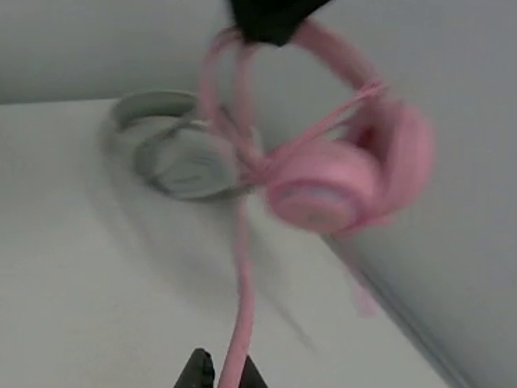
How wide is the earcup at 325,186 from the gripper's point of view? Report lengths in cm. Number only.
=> 8.5
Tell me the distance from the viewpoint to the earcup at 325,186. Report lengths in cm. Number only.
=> 44.9
